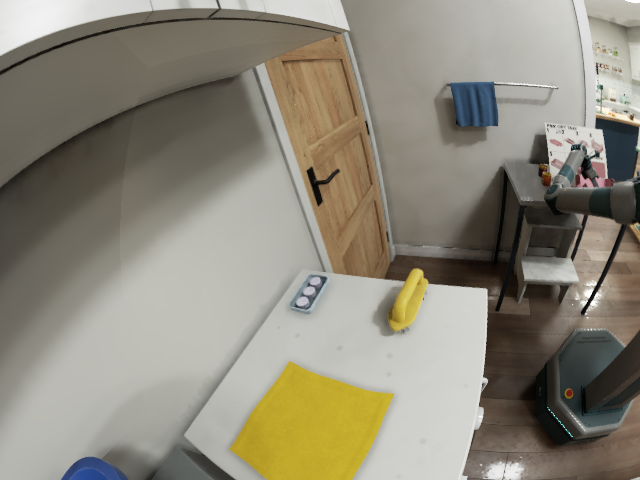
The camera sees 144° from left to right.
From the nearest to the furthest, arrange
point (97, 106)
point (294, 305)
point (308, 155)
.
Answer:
1. point (97, 106)
2. point (294, 305)
3. point (308, 155)

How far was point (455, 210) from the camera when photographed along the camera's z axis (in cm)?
155.4

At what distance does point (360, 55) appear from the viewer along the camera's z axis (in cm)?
120.8

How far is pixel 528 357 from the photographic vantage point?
96.1 cm

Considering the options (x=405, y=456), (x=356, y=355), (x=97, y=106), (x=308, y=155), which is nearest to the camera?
(x=97, y=106)

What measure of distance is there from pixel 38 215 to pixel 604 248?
302.6 cm

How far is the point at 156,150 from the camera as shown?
1.346ft

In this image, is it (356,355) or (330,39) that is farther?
(330,39)

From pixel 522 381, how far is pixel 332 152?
4.920 feet

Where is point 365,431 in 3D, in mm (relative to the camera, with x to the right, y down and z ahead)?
(80, 338, 356)

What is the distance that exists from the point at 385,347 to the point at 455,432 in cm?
23.8

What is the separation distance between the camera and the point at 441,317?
0.514m

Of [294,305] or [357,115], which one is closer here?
[294,305]

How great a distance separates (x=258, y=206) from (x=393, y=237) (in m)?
1.457

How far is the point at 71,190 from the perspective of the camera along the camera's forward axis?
271mm

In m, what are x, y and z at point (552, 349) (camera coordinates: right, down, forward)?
(1.318, 0.621, 0.915)

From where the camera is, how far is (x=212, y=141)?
528mm

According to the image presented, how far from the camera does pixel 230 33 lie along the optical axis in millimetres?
223

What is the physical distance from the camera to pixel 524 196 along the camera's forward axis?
87.7 centimetres

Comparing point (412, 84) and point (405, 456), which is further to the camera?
point (412, 84)

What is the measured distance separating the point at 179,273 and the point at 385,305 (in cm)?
48.1

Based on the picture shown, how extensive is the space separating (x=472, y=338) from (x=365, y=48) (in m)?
1.505

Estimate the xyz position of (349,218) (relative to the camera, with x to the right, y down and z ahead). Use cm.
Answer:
(14.5, -10.6, 124.2)
